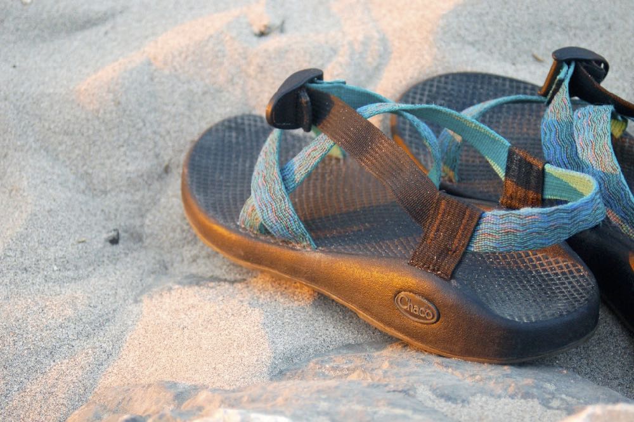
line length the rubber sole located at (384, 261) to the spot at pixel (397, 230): 4.0 centimeters
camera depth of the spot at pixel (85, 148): 67.4 centimeters
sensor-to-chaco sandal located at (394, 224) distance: 56.3 centimeters
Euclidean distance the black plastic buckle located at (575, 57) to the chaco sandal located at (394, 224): 15.9 centimeters
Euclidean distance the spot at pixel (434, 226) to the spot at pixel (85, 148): 28.3 centimeters
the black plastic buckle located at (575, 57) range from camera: 60.0 centimeters
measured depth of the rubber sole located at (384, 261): 52.2 centimeters
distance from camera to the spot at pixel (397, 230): 55.7 centimeters
